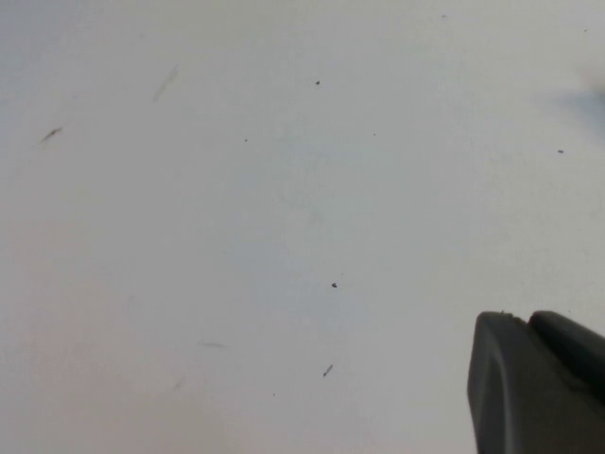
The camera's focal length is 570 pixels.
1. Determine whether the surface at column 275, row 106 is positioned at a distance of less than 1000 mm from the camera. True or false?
true
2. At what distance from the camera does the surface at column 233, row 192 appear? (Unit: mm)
~372 mm
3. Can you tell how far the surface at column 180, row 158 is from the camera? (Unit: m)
~0.405 m
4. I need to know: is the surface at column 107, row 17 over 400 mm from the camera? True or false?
true
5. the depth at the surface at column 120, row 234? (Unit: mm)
~364 mm
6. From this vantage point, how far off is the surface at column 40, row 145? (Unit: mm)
~446 mm
